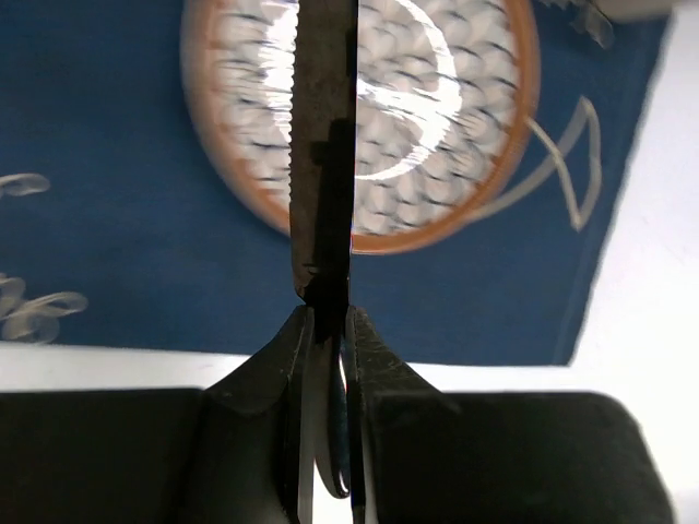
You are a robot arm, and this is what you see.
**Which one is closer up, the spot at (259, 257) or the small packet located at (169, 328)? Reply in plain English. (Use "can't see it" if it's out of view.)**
can't see it

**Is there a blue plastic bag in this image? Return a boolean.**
False

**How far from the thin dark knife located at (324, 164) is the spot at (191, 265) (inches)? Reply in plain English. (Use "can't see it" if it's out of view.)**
The distance of the spot at (191, 265) from the thin dark knife located at (324, 164) is about 6.9 inches.

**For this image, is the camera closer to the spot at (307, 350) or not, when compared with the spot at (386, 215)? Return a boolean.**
True

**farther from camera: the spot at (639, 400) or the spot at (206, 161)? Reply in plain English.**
From the camera's viewpoint, the farther of the spot at (639, 400) and the spot at (206, 161) is the spot at (639, 400).

